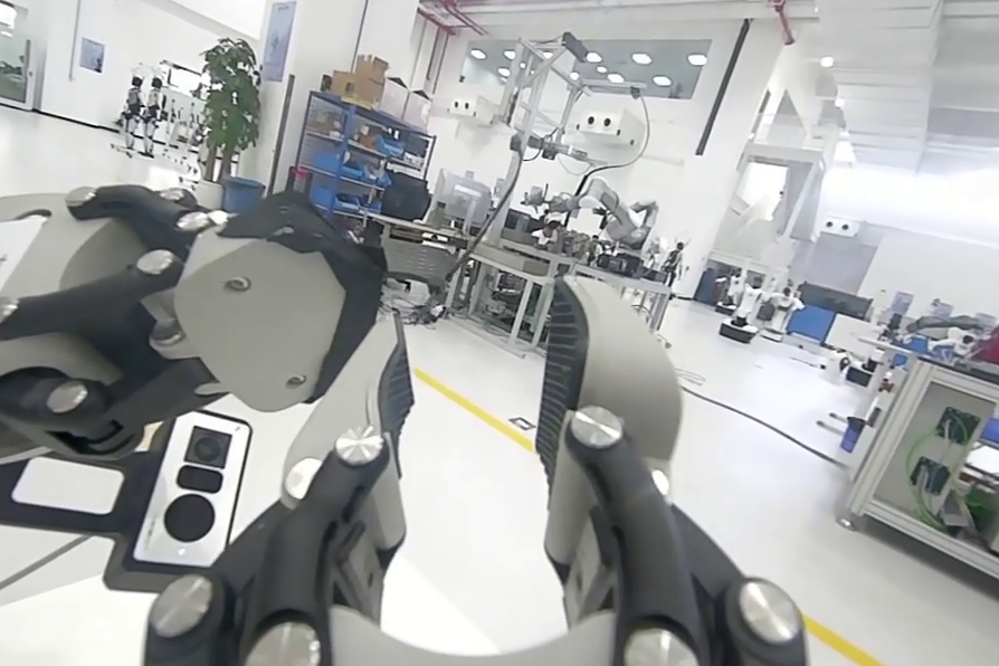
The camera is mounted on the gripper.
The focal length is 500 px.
length (the potted plant @ <232, 76>) (feet)	4
the potted plant @ <232, 76> width estimate (feet)	2
farther item, the potted plant @ <232, 76> vs the bright factory hall @ <698, 133>	bright factory hall
